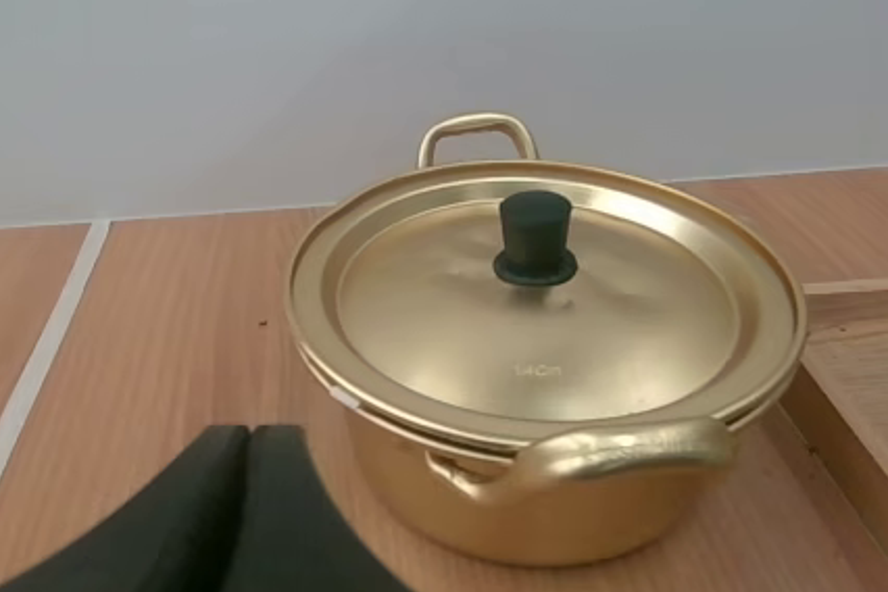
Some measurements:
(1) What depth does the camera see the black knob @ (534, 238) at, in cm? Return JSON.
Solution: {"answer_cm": 26.1}
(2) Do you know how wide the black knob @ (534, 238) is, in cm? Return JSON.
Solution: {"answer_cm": 2.1}
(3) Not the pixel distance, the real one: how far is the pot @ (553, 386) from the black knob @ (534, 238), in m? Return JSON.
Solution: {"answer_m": 0.052}
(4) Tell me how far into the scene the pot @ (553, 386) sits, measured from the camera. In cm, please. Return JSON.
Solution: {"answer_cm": 23.2}
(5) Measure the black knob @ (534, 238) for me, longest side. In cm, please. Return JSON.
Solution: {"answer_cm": 3.2}
